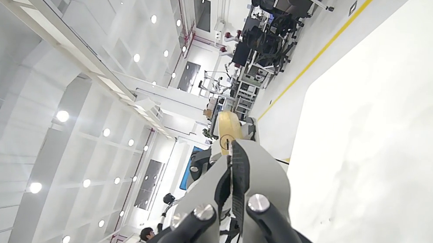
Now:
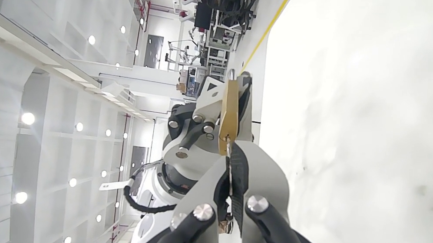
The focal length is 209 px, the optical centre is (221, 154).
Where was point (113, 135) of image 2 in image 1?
[135, 146]
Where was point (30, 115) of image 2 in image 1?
[65, 113]
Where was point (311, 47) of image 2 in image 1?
[349, 109]
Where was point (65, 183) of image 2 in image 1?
[79, 182]
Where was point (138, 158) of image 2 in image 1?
[152, 172]
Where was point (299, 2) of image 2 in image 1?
[340, 66]
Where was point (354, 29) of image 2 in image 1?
[393, 104]
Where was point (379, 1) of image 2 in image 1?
[419, 86]
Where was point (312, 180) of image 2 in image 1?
[335, 232]
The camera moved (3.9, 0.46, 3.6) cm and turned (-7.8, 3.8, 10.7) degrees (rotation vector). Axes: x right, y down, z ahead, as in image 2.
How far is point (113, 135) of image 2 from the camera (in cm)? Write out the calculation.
Same point in image 1: (135, 146)
Lens distortion: small
Corrected for the turn = (135, 146) rotated by (7.8, -3.8, -10.7) degrees = (115, 135)
Shift in x = 115 - 113 = 2 px, too small to triangulate
Depth ~ 649.1 cm
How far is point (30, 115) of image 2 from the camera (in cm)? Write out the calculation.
Same point in image 1: (65, 113)
Lens distortion: too large to triangulate
Depth ~ 386.7 cm
